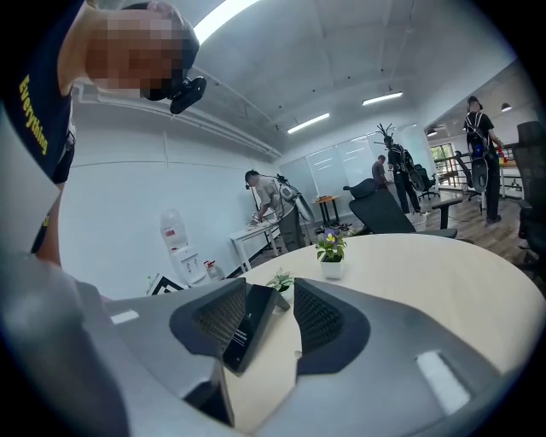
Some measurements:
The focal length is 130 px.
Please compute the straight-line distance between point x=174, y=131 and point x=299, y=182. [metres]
3.93m

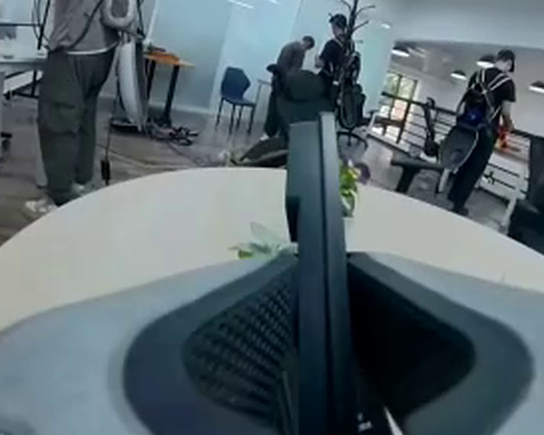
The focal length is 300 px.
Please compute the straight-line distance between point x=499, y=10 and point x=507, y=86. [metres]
2.29m

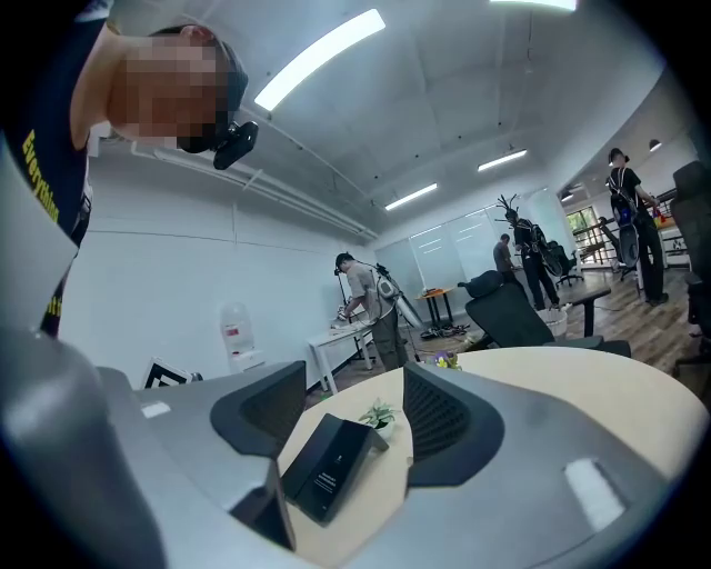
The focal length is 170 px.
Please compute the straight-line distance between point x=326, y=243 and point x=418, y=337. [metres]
2.71m

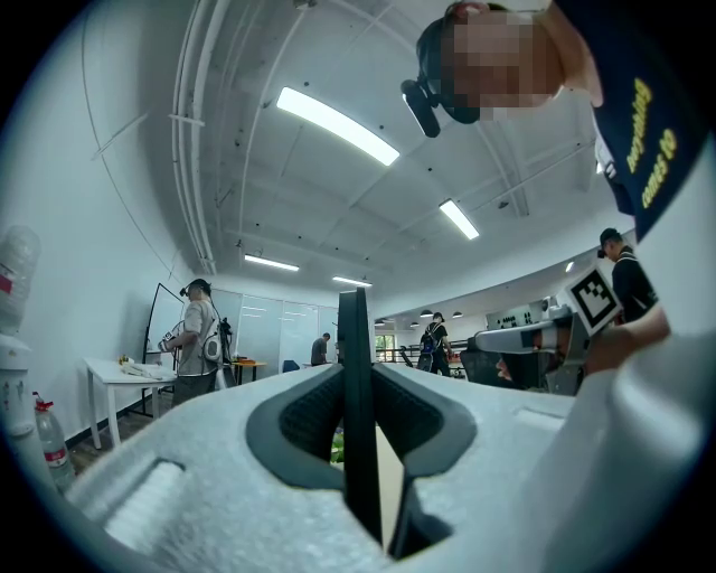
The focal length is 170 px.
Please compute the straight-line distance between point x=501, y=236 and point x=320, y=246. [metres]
4.72m

